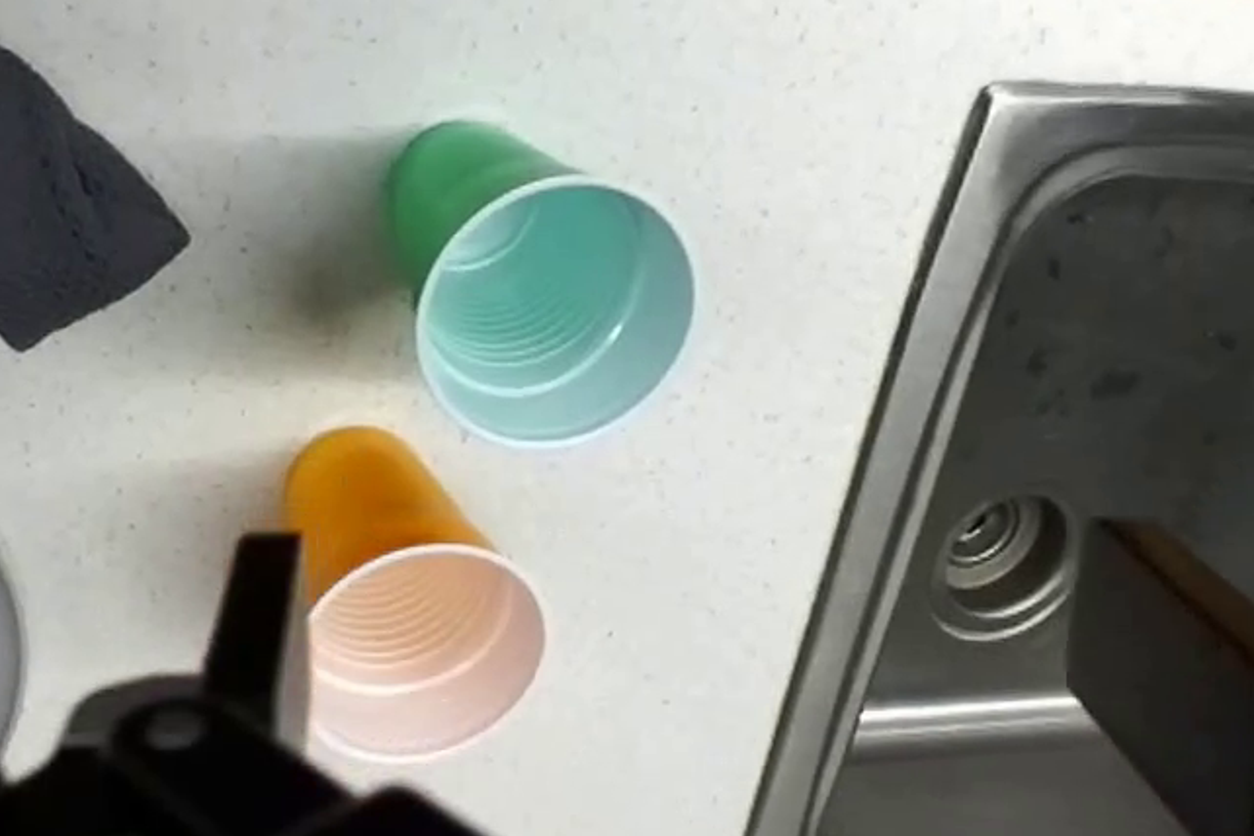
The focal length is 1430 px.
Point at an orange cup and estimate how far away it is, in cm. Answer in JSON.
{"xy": [422, 626], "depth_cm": 53.7}
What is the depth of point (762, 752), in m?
0.721
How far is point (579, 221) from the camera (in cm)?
48.6
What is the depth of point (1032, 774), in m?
0.871
